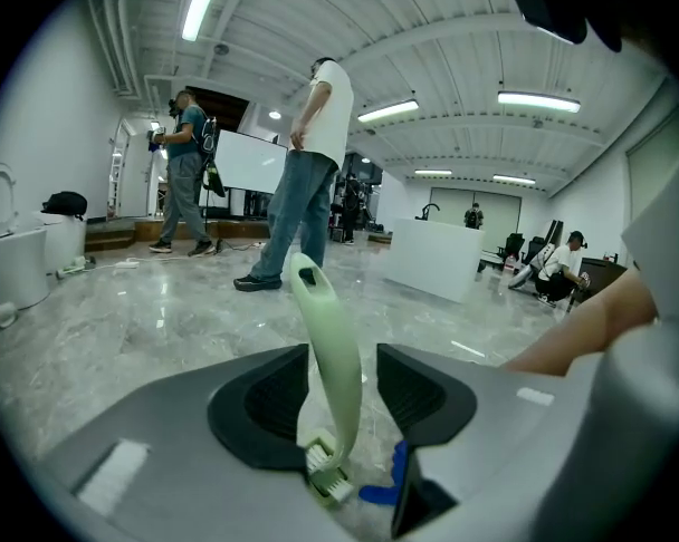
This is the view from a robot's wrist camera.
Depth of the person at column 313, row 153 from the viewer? 81.3 cm
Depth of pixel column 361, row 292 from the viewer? 111.6 cm
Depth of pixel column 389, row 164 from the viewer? 498.2 cm
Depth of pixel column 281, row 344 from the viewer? 56.1 cm
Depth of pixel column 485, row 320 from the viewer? 85.9 cm
